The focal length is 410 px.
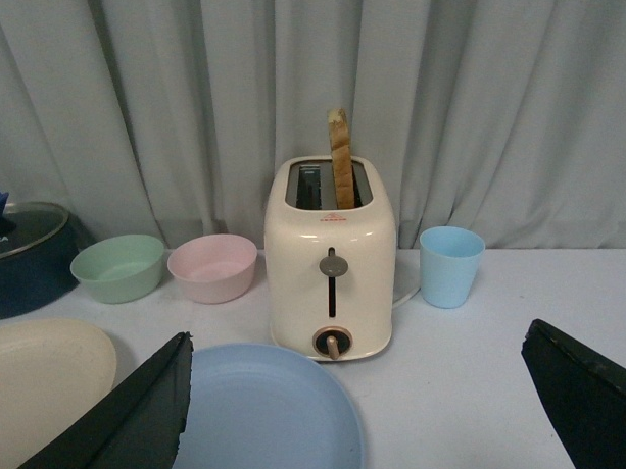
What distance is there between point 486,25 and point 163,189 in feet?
1.49

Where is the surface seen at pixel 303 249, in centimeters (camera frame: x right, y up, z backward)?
(-0.8, -1.3, -36.3)

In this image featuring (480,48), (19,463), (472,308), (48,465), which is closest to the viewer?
(48,465)

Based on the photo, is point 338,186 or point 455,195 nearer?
point 338,186

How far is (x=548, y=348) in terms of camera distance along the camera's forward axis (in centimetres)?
8.9

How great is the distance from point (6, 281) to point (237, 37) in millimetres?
398

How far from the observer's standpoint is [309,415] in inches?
14.62

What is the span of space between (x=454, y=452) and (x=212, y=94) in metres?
0.45

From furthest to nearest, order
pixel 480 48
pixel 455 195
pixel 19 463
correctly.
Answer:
pixel 455 195 → pixel 480 48 → pixel 19 463

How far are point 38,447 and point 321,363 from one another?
268mm

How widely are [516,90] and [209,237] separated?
440 mm

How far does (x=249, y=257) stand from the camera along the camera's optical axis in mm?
575

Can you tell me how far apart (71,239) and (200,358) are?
0.28 meters

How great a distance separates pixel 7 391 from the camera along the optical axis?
15.76 inches

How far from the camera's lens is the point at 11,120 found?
0.52 meters

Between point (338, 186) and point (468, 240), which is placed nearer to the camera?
point (338, 186)

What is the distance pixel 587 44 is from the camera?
0.47m

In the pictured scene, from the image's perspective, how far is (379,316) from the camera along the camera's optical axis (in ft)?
1.33

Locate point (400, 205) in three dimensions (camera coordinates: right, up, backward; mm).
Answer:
(124, 41, -577)

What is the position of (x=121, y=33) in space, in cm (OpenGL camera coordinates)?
(-22.6, 23.7, -47.7)

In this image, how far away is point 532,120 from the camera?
1.671 ft

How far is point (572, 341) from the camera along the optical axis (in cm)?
8.7

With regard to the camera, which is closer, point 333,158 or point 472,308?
point 333,158
